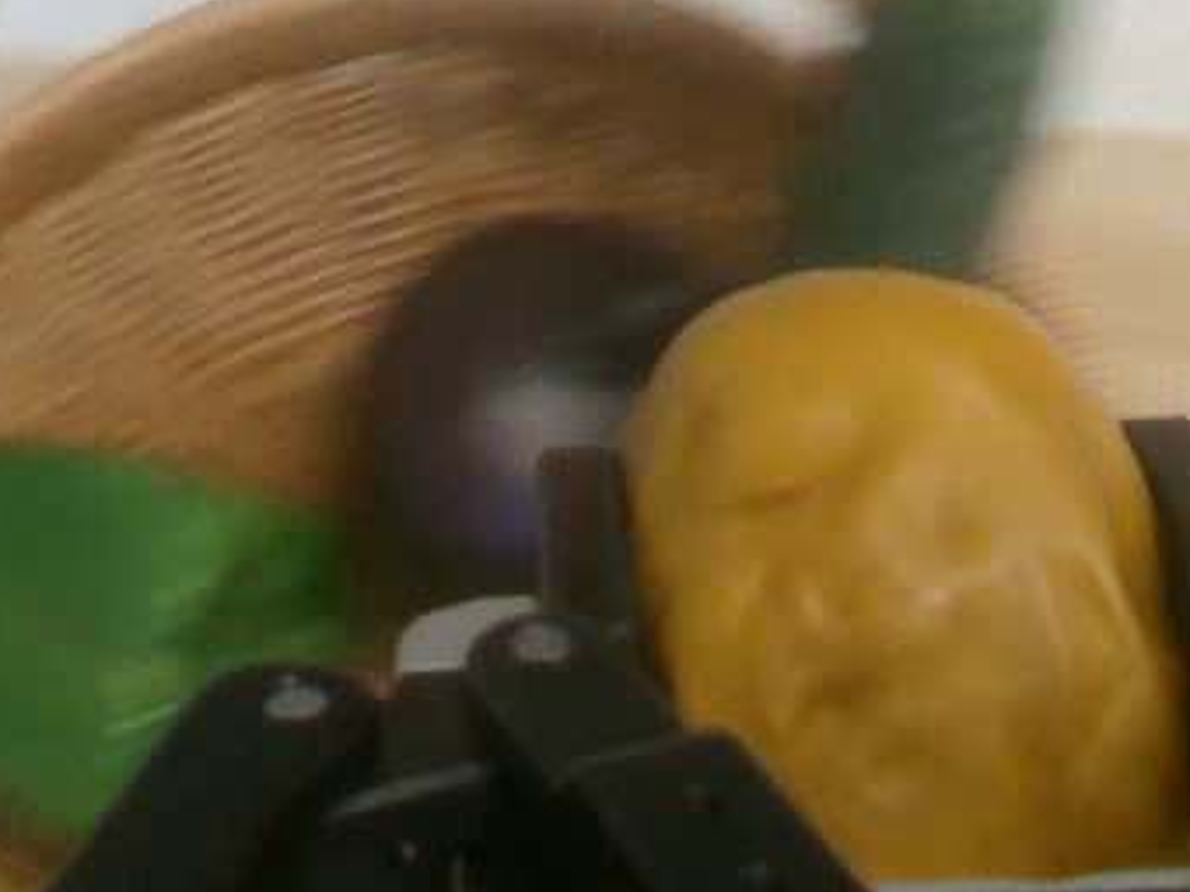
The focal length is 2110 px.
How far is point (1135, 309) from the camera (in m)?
0.41
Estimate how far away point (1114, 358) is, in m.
0.41
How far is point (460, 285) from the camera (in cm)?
37.2
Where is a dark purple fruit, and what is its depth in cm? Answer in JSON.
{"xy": [505, 372], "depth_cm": 36.2}
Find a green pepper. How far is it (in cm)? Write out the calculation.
Position in the image: (71, 613)
Edges: (39, 839), (157, 461)
Size in the image = sqrt((157 - 39)^2 + (839 - 461)^2) = 396 px
Actual size: about 6.8 cm
Depth = focal length * actual size / size in the image = 2110 * 6.8 / 396 = 36.2 cm
